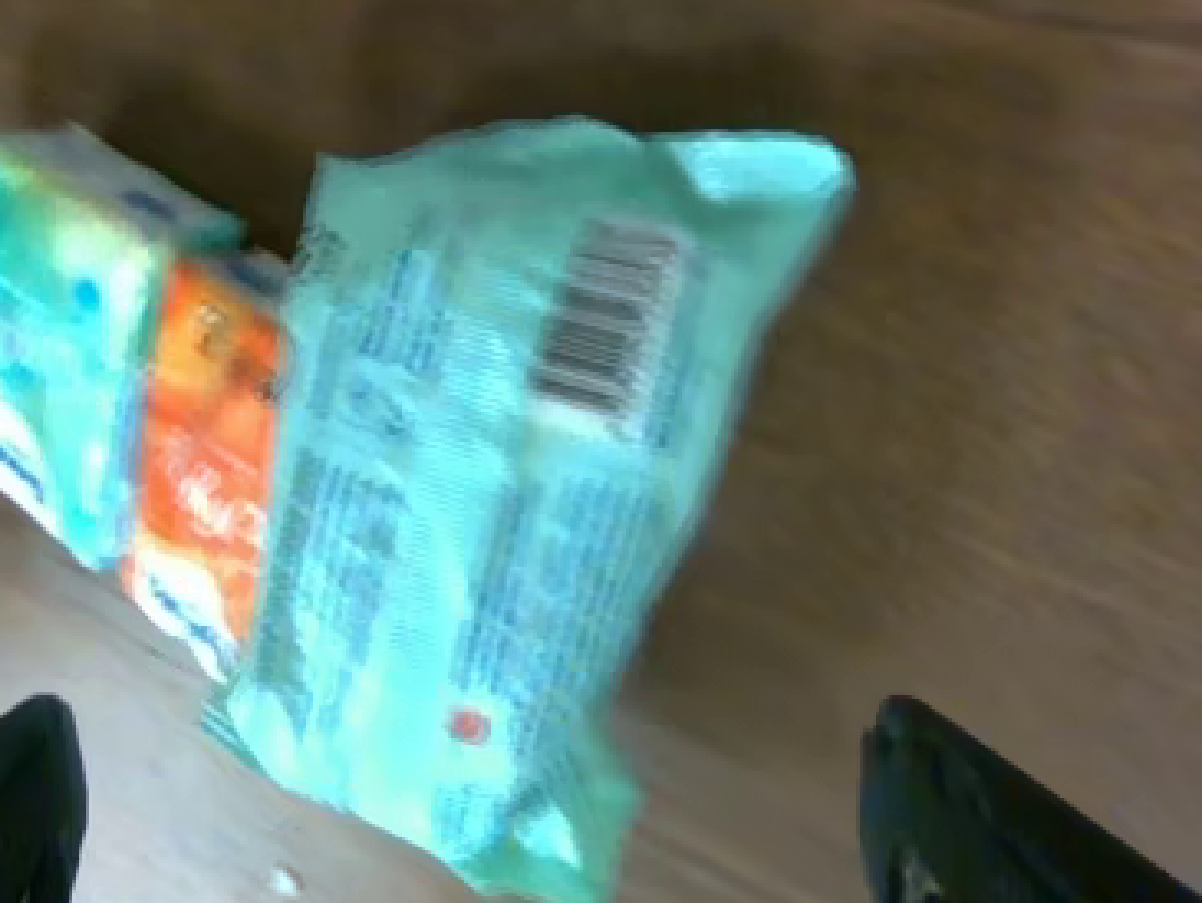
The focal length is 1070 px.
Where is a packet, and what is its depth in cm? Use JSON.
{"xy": [548, 265], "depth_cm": 13.8}
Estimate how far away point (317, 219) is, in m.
0.16
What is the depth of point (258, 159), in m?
0.21
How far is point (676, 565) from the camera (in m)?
0.18
